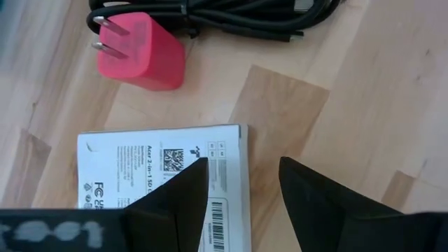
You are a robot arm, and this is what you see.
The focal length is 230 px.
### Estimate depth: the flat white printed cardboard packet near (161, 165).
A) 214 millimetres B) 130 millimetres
B

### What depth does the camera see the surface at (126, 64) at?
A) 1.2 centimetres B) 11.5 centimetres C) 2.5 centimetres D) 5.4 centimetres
B

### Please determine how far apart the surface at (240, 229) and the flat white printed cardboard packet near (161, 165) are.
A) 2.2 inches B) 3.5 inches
A

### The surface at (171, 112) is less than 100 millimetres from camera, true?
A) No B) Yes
A

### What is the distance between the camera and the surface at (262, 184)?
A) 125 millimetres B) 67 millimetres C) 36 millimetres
A

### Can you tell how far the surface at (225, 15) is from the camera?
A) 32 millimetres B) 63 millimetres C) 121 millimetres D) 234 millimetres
C

